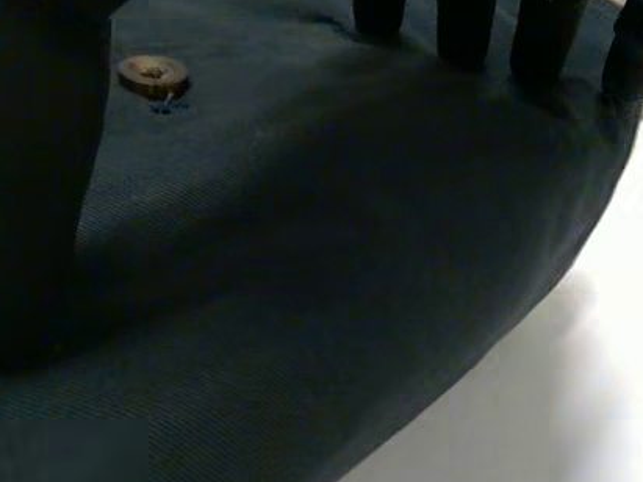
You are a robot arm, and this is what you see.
Point (534, 390) — depth in metres? Reply in plain English.
Its depth is about 0.190 metres.
Range to point (601, 363) in metres? Reply in plain English.
I'd say 0.208 metres.
What distance is point (576, 320) from the camera at in metres? Reply in plain English.
Estimated at 0.230 metres.
Point (637, 313) and point (574, 387): which is further from the camera? Reply in plain English.
I'd go with point (637, 313).
Now find how far point (610, 249) is from point (601, 363). I need it in metres. Reply in plain English.
~0.097 metres
